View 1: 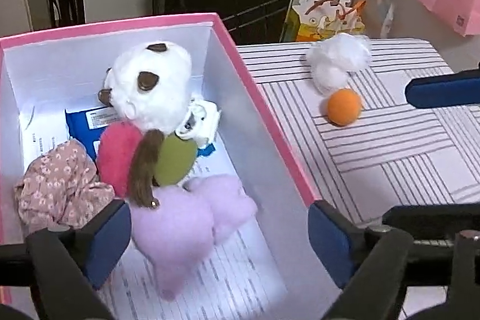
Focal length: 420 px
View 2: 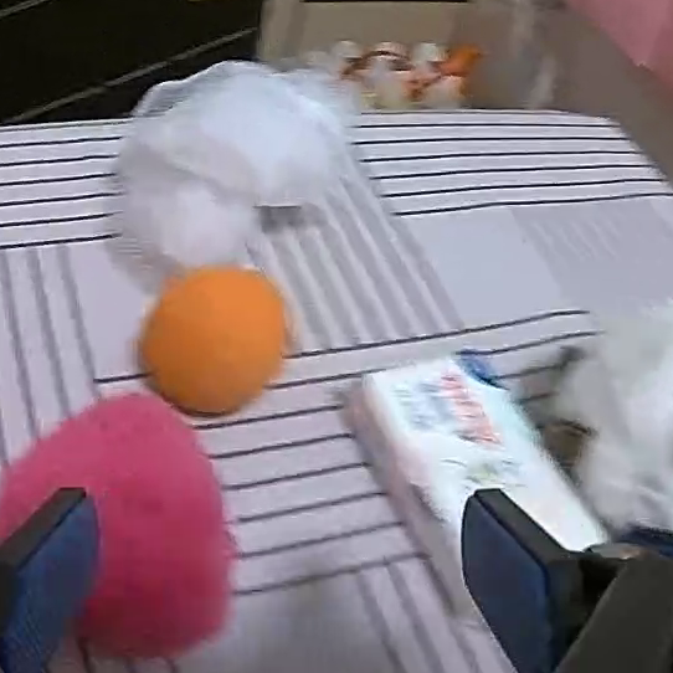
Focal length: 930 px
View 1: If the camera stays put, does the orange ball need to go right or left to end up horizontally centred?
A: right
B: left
B: left
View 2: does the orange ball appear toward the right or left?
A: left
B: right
A: left
